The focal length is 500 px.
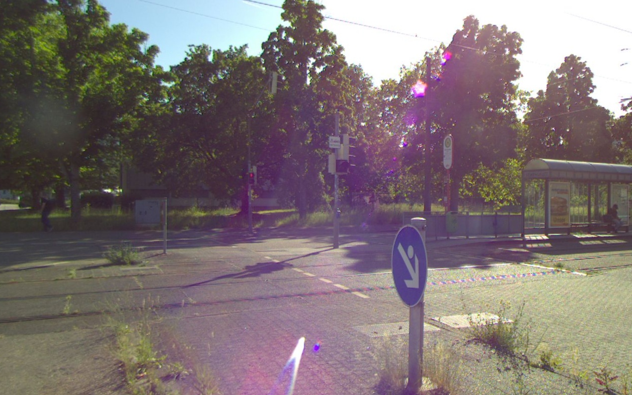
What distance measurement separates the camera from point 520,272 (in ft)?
30.8

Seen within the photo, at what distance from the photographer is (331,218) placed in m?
29.4

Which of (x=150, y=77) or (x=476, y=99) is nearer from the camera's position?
(x=150, y=77)

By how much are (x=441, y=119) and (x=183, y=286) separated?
27.4m

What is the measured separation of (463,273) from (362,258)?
3023 millimetres

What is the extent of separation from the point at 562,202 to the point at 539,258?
393 inches

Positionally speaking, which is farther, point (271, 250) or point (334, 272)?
point (271, 250)

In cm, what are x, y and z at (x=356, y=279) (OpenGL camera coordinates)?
(74, -141, -887)

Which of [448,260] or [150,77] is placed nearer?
[448,260]

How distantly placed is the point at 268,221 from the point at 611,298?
22.7 metres

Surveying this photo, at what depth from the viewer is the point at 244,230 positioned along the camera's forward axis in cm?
2418

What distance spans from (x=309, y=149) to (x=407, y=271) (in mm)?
27047

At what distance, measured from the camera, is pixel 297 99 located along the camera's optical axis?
27209 mm

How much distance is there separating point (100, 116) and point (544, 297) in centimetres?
2309

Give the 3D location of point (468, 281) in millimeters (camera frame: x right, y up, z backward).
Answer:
(2715, -1425, -8535)

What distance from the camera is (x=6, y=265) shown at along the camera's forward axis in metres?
10.7

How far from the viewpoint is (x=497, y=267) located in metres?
10.1

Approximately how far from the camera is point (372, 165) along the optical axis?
170ft

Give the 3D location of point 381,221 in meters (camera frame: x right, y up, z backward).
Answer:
(3.93, -1.38, -29.22)

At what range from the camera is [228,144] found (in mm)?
29323

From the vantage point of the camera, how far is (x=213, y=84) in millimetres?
32177

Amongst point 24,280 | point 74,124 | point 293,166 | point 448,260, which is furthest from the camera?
point 293,166

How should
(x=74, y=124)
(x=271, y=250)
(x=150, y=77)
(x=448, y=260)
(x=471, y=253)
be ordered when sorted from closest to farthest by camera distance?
(x=448, y=260) < (x=471, y=253) < (x=271, y=250) < (x=150, y=77) < (x=74, y=124)
